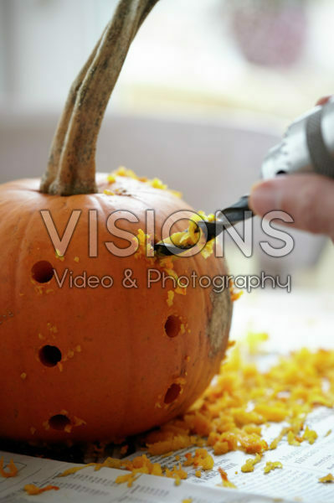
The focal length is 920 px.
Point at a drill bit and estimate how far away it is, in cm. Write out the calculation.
Pixel: (212, 227)
Edge pixels: (158, 254), (249, 206)
Span in pixels = sqrt((249 - 158)**2 + (254 - 206)**2) = 103 px
Actual span ~ 6.0 cm
Distance from the camera = focal length * actual span / span in pixels = 920 * 6.0 / 103 = 53.6 cm
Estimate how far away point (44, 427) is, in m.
0.571
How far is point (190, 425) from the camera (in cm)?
61.8
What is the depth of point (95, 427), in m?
0.576
